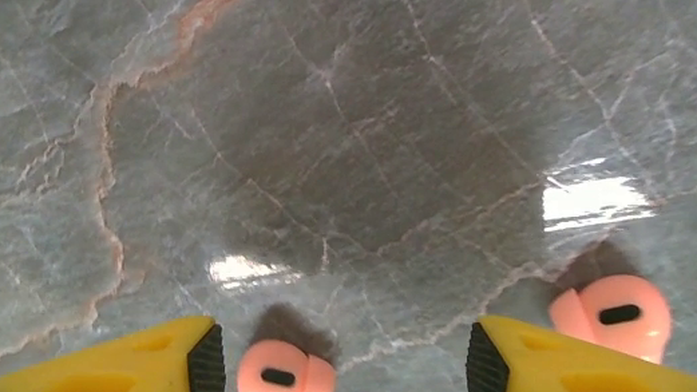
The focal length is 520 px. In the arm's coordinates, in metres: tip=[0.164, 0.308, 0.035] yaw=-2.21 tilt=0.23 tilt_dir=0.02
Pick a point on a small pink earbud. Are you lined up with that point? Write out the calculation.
Small pink earbud: pixel (620, 313)
Going straight down, the gripper lands at: (359, 279)
Offset right in the image ≈ 0.050 m
Offset up in the image ≈ 0.002 m
Image right, in the arm's axes = (cos(yaw), sin(yaw)) = (cos(-2.21), sin(-2.21)) = (-0.597, -0.803)
Image up, in the arm's axes = (-sin(yaw), cos(yaw)) = (0.803, -0.597)
Move = offset right * image right + offset up * image up = 0.050 * (-0.597, -0.803) + 0.002 * (0.803, -0.597) = (-0.028, -0.041) m
Target = tip + move = (0.164, 0.308) + (-0.028, -0.041) = (0.136, 0.267) m
Length of the move = sqrt((-0.028)^2 + (-0.041)^2) = 0.050 m
Lined up (within 0.02 m)? 0.050 >= 0.02, so no
